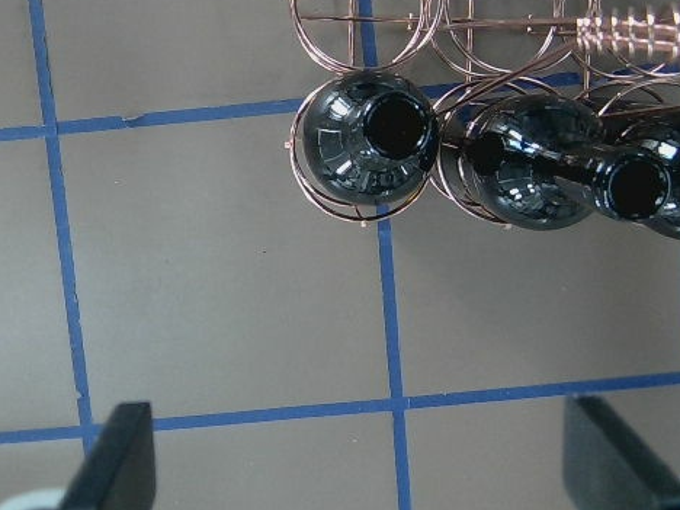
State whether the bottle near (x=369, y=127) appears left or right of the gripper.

Right.

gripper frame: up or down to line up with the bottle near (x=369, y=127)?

Up.

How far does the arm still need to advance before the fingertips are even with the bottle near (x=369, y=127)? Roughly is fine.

0.10 m.

